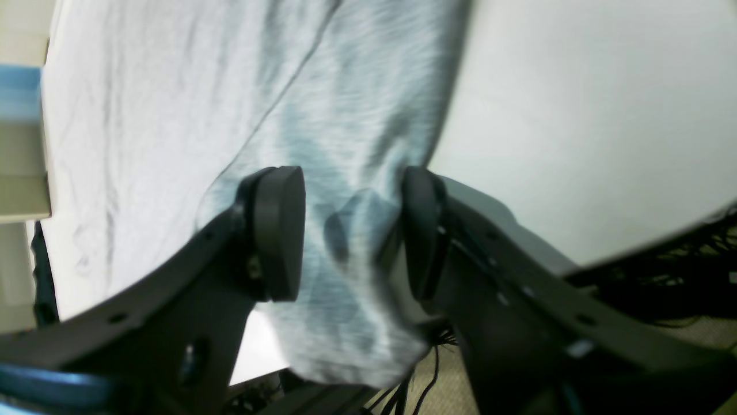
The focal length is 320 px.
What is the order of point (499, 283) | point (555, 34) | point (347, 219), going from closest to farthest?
point (499, 283)
point (555, 34)
point (347, 219)

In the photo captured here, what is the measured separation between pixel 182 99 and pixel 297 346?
196 mm

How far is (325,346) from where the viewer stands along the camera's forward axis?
143 millimetres

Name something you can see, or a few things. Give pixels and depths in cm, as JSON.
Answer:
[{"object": "T-shirt", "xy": [173, 116], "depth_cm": 24.2}]

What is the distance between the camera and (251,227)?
8.4 centimetres

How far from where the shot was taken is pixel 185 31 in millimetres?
222

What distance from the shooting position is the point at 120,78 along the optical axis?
0.304m

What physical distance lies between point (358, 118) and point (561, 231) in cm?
8.6

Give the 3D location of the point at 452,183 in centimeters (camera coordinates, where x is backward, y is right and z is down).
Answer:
(-11.1, 2.9, -0.9)

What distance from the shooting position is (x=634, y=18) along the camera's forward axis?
79 mm

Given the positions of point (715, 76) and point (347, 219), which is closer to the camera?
point (715, 76)

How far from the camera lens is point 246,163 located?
18.7 cm

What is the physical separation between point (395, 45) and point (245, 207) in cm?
8.4

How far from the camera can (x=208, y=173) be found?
0.708ft

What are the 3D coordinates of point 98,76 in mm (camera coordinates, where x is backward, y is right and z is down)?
(-346, -300, -145)

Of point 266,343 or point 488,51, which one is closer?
point 488,51

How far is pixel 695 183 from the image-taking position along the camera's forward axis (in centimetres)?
7.5

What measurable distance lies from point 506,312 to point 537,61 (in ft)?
0.245
